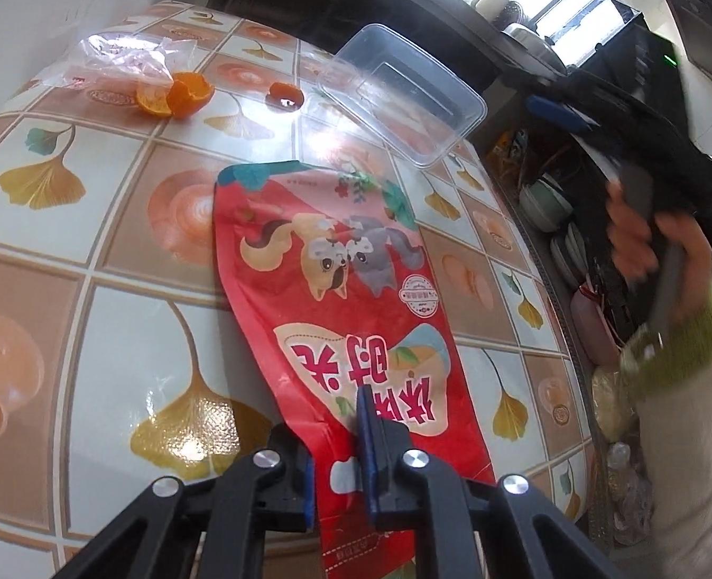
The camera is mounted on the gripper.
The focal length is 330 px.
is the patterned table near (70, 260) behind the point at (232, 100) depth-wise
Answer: no
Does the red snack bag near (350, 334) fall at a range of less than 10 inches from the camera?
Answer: yes
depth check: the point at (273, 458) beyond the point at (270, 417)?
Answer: no
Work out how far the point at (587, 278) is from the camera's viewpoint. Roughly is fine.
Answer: Around 28 inches.
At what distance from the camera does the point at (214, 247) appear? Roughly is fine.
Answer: 5 inches.
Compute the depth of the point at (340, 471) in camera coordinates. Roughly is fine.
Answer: I'd estimate 3 inches.
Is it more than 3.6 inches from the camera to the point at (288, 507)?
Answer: no
